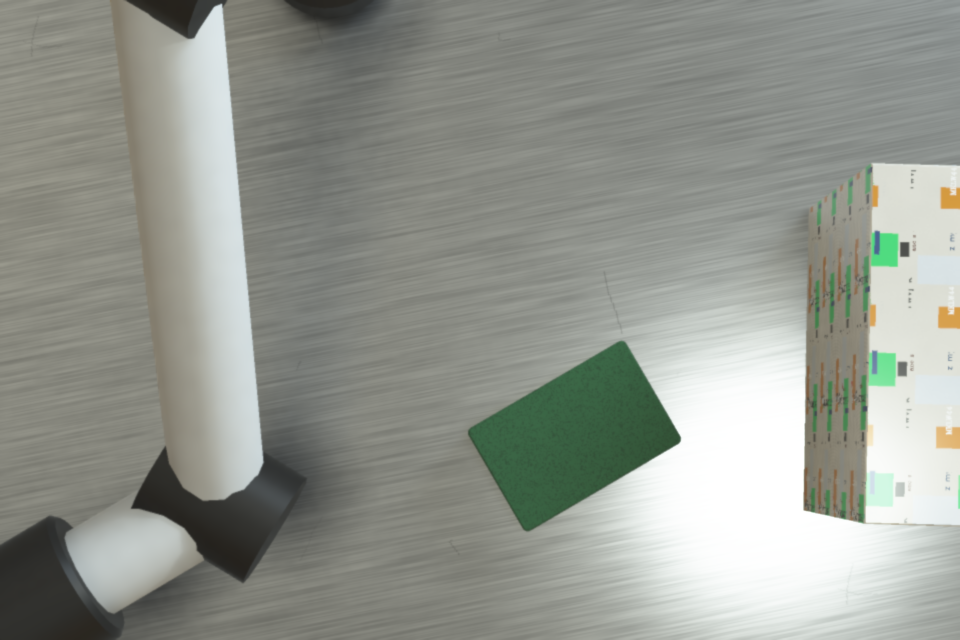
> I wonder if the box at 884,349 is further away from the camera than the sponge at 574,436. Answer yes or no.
no
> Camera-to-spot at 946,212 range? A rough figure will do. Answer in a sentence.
The estimated depth of the spot at 946,212 from the camera is 1.09 meters.
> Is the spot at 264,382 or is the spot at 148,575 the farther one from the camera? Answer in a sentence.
As for the spot at 264,382 and the spot at 148,575, the farther away is the spot at 264,382.
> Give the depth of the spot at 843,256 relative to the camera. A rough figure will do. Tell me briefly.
The depth at the spot at 843,256 is 1.17 meters.
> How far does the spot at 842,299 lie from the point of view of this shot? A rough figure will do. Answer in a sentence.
The distance from the camera to the spot at 842,299 is 1.17 meters.
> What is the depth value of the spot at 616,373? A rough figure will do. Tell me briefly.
The spot at 616,373 is at a depth of 1.27 meters.
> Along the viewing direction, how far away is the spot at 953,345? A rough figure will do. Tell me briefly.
The depth at the spot at 953,345 is 1.09 meters.
